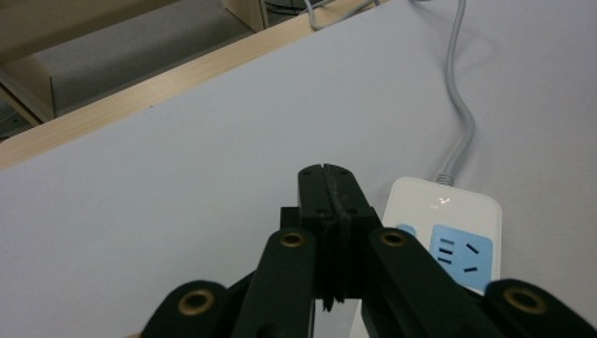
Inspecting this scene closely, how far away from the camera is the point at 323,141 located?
0.963ft

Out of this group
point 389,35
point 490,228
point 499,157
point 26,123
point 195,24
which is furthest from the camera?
point 195,24

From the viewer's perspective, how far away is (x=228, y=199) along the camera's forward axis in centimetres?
26.4

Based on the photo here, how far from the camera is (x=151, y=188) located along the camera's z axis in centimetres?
28.0

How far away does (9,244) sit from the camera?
0.849ft

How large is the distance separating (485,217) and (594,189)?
0.369 feet

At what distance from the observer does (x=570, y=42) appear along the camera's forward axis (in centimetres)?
34.9

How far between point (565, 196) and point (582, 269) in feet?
0.193

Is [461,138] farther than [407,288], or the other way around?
[461,138]

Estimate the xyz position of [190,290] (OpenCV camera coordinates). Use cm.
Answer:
(-2.1, 2.4, 5.9)

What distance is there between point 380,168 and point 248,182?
117mm

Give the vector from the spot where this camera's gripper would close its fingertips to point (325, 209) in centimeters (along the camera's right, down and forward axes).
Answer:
(-0.2, 0.3, -3.3)

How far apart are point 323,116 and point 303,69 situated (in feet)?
0.289

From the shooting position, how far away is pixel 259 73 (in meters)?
0.374

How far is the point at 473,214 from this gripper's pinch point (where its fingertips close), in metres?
0.140

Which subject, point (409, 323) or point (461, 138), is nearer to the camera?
point (409, 323)

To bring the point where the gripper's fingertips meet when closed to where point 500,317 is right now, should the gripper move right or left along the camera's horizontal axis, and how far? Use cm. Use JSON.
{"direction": "right", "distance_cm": 2.6}

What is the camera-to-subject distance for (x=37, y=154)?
356mm

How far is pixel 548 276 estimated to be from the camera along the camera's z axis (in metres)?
0.199

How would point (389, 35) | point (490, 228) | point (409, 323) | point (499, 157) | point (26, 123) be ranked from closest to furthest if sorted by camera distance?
1. point (409, 323)
2. point (490, 228)
3. point (499, 157)
4. point (389, 35)
5. point (26, 123)

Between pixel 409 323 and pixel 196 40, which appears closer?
pixel 409 323

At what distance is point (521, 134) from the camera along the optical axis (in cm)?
27.4

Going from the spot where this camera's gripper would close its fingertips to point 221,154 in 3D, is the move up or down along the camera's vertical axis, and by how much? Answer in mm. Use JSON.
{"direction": "up", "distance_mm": 22}

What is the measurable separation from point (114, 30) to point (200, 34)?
60.0cm

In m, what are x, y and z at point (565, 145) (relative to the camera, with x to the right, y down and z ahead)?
(0.230, -0.020, 0.262)

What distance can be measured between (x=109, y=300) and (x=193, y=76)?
30.1 centimetres

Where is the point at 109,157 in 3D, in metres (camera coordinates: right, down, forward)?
(-0.194, -0.013, 0.311)
